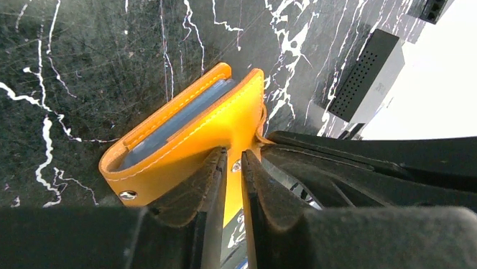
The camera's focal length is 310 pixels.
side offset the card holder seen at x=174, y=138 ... 2 cm to the left
